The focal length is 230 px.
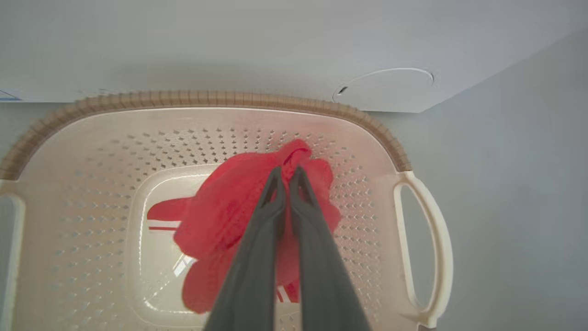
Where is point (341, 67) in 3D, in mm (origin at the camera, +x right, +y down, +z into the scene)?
(49, -91, 221)

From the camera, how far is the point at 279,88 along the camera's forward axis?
0.258 meters

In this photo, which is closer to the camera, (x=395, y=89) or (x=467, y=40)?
(x=467, y=40)

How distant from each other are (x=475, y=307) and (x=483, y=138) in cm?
28.3

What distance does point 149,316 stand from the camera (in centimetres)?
24.9

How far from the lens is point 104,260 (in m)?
0.216

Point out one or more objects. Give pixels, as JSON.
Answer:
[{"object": "red clothes", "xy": [220, 207]}]

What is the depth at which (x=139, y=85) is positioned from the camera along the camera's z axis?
24.3 cm

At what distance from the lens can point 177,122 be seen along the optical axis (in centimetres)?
20.1

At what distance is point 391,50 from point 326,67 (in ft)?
0.192

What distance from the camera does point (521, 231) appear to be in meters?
0.370

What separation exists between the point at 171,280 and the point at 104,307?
0.072 m

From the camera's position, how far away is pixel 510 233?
1.198 feet

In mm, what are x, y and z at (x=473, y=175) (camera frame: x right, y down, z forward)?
(314, 25, 381)

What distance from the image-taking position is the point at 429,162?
372 mm

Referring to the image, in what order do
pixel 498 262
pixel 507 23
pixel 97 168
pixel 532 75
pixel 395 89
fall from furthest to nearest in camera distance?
pixel 532 75, pixel 498 262, pixel 395 89, pixel 97 168, pixel 507 23

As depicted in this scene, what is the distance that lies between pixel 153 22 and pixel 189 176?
0.620 feet

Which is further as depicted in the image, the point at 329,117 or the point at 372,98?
the point at 372,98
